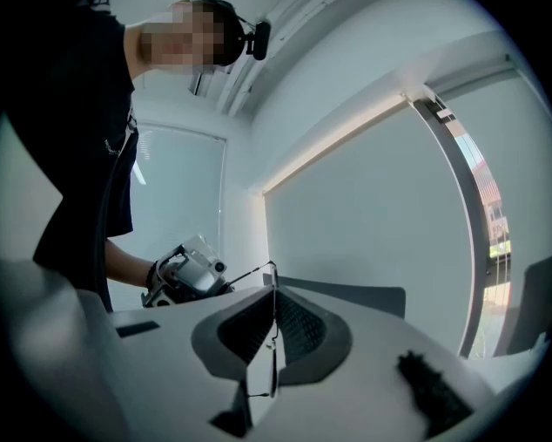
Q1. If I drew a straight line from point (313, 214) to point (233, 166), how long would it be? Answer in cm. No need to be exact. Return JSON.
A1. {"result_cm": 93}

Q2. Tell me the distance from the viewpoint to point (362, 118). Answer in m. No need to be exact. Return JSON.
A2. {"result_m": 0.50}

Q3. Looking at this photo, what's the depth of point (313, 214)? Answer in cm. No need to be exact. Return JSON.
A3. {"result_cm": 77}

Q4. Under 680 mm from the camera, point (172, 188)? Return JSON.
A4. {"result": false}

